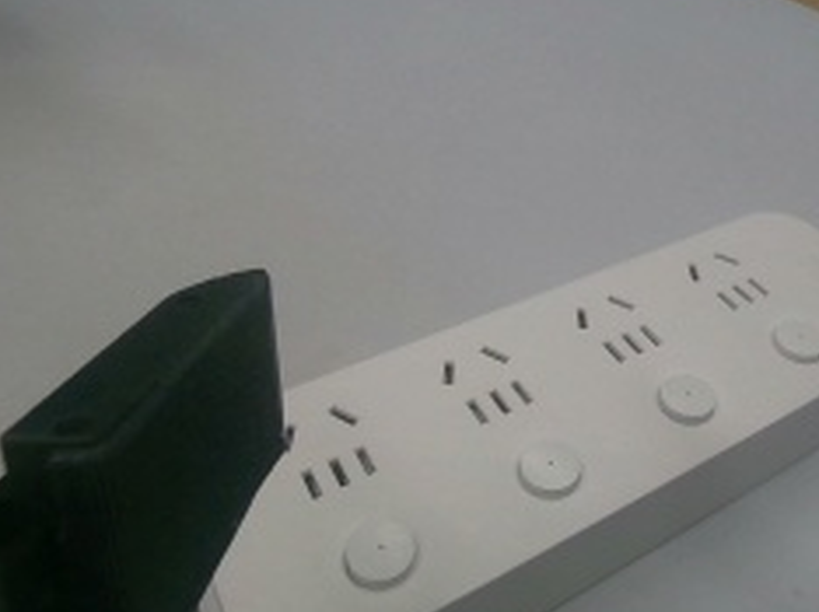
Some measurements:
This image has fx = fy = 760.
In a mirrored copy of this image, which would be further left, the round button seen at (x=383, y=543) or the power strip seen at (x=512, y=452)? The power strip
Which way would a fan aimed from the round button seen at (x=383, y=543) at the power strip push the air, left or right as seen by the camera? Right
